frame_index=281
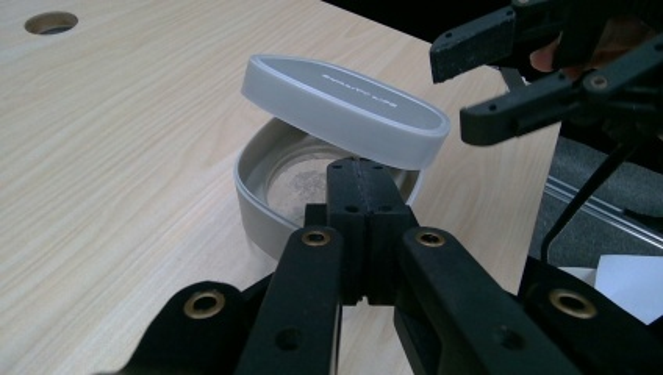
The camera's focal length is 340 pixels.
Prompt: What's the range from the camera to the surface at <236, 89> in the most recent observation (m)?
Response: 0.329 metres.

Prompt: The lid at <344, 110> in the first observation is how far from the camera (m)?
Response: 0.110 metres.

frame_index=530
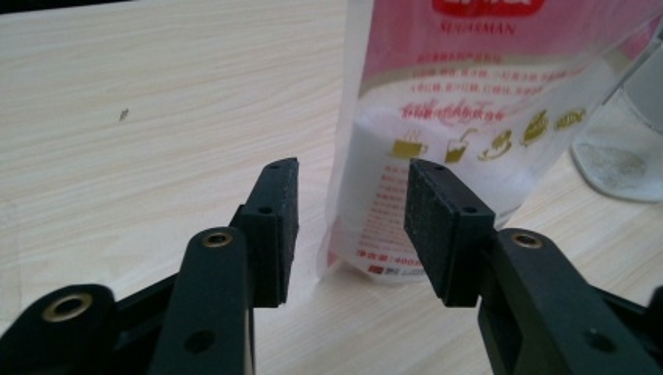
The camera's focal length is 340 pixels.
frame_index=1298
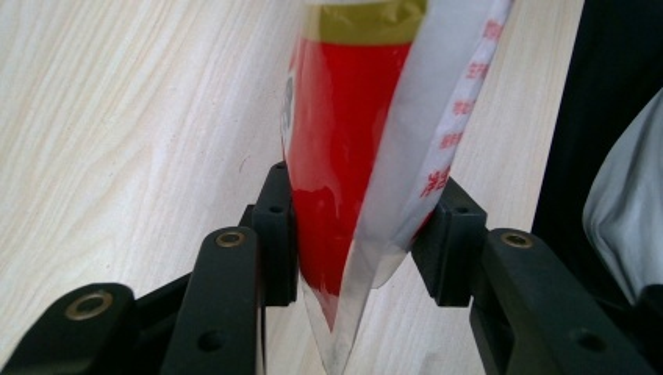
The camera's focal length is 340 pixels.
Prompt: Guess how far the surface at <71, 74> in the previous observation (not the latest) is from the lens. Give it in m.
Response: 0.314 metres.

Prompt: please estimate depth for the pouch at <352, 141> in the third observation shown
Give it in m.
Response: 0.066 metres.

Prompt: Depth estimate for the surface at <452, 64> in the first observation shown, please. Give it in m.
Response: 0.169 metres.

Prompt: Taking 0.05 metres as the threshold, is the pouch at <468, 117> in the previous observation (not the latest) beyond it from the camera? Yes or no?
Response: Yes.

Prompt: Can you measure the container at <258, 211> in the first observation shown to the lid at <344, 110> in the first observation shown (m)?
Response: 0.053 metres.

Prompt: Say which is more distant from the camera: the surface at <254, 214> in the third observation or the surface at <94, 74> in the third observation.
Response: The surface at <94, 74> in the third observation.

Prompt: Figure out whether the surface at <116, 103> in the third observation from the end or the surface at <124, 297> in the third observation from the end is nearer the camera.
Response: The surface at <124, 297> in the third observation from the end.

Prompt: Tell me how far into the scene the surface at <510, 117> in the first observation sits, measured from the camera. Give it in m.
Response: 0.133 metres.

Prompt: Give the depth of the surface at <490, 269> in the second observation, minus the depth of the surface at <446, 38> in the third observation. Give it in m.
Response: 0.022 metres.

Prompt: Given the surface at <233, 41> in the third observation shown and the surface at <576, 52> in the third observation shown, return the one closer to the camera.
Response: The surface at <233, 41> in the third observation shown.

